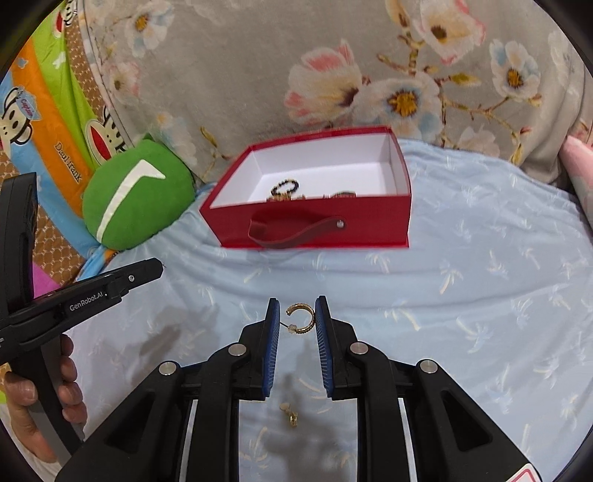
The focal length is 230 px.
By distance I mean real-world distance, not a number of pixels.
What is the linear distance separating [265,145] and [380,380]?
52.7cm

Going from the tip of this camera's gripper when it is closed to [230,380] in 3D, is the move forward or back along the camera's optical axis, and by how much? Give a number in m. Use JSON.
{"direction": "back", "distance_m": 0.069}

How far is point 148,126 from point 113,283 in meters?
0.63

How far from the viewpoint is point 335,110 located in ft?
1.42

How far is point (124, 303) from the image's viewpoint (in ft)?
1.14

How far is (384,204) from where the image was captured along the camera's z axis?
26.7 centimetres

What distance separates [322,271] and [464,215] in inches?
10.81

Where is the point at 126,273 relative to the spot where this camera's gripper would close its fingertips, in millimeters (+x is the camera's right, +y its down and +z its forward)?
(-129, -19, 8)

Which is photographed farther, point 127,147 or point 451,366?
point 127,147

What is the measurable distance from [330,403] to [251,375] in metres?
0.16

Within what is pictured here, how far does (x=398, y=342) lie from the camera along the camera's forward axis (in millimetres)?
207

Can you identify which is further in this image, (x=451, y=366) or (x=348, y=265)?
(x=348, y=265)

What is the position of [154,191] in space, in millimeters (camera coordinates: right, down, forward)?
(-382, -154, 516)

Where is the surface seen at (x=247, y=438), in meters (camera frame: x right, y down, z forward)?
(-0.048, 0.180, 0.160)

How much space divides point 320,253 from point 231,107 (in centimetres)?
40.3

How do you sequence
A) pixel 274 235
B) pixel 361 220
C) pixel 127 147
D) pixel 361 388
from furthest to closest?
pixel 127 147, pixel 274 235, pixel 361 220, pixel 361 388

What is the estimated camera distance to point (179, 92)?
1.339 feet

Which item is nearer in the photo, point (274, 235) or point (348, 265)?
point (348, 265)

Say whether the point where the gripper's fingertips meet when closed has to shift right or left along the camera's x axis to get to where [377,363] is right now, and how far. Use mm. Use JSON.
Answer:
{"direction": "right", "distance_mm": 25}

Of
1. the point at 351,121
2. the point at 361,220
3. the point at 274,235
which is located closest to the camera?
the point at 361,220

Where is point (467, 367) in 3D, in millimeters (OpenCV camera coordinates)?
(170, 118, 160)

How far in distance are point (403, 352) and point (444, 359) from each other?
47 millimetres

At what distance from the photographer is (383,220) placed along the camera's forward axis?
288mm

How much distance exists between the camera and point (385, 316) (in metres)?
0.23

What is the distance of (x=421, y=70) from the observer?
0.30 metres

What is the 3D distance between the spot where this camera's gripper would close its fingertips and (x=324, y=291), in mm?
156

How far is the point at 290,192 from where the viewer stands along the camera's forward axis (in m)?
0.46
